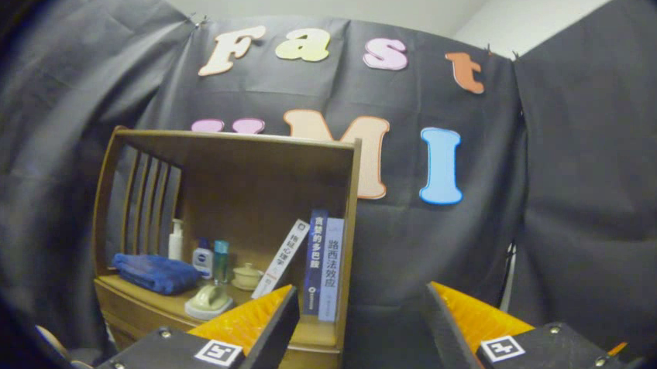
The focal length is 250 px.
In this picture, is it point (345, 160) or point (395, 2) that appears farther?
point (395, 2)

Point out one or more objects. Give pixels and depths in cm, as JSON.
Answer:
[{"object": "countertop", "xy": [187, 304], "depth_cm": 36.9}]

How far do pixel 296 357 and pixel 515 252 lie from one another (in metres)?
0.95

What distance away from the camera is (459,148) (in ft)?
2.81

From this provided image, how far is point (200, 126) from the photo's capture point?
0.88 metres

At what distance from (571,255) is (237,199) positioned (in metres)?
1.12

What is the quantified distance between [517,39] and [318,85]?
1.23m

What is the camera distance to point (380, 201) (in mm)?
811

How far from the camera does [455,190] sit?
814 millimetres

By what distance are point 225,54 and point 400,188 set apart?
1.02 m

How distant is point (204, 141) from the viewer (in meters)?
0.47

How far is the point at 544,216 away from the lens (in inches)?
26.93

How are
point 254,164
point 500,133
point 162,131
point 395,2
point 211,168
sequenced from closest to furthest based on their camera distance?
point 162,131, point 254,164, point 211,168, point 500,133, point 395,2

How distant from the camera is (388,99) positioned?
2.970 ft

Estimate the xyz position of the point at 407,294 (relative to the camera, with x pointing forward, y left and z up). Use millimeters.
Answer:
(728, -249, -415)

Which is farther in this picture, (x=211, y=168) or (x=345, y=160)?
(x=211, y=168)

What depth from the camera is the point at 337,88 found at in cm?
91.5

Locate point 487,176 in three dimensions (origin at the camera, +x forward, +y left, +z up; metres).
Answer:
(0.814, -0.590, 0.038)
